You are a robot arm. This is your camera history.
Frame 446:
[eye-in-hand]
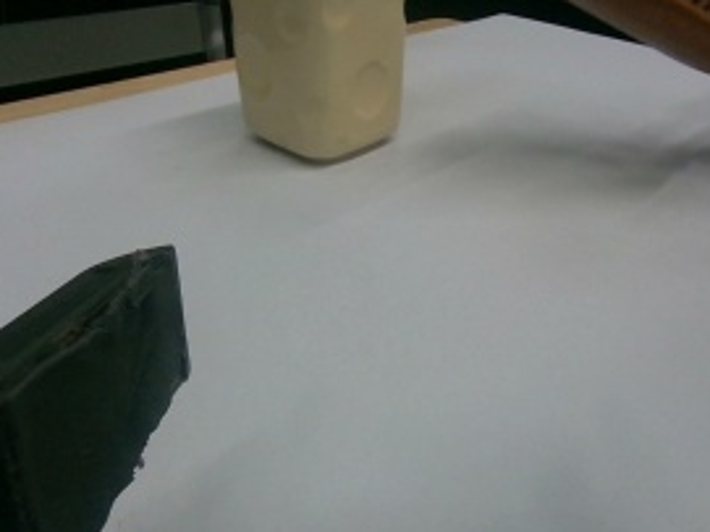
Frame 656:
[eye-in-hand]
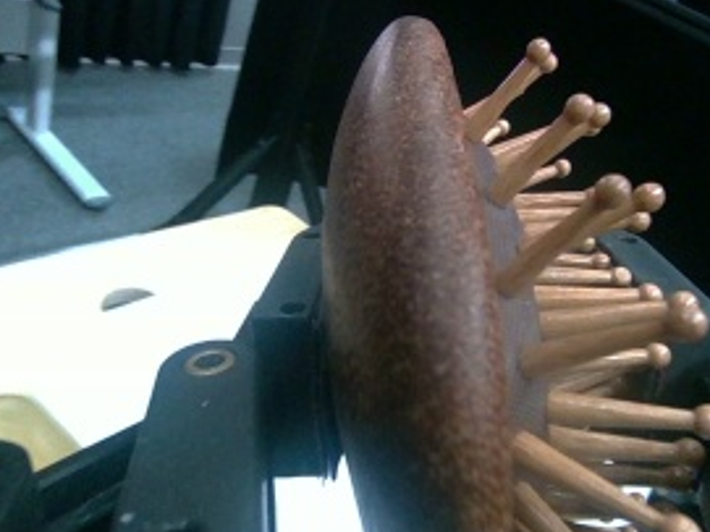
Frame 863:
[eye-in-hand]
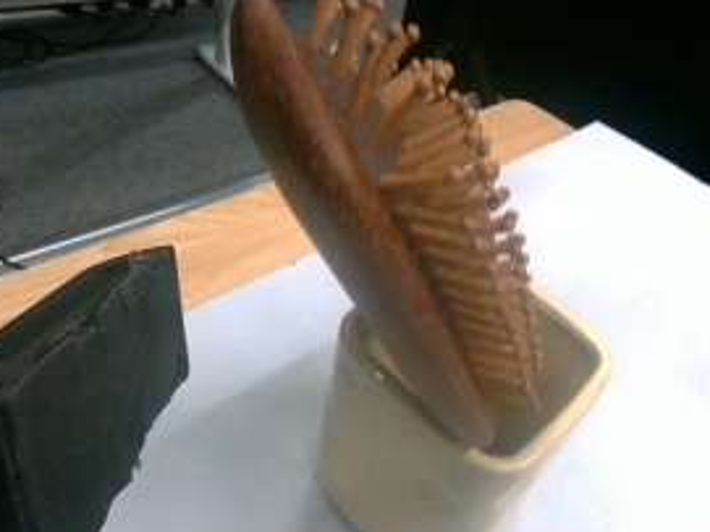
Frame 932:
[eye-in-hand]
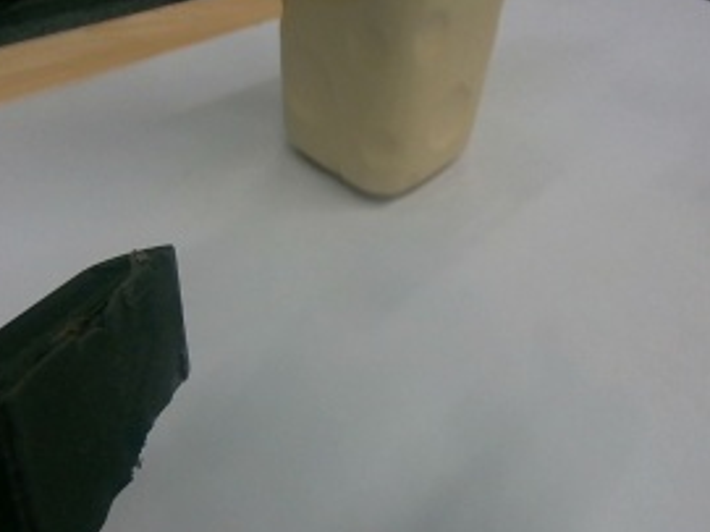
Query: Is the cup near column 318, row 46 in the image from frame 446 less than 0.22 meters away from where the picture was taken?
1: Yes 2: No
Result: 2: No
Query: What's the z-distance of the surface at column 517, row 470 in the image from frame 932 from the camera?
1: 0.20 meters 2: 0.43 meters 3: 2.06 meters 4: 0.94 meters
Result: 1: 0.20 meters
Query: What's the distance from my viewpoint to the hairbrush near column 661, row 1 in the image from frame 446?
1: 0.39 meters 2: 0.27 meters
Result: 2: 0.27 meters
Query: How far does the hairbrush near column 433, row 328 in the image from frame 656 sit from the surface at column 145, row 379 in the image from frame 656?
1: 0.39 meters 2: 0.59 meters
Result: 1: 0.39 meters
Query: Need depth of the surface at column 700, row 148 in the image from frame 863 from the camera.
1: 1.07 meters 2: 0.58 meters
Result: 1: 1.07 meters
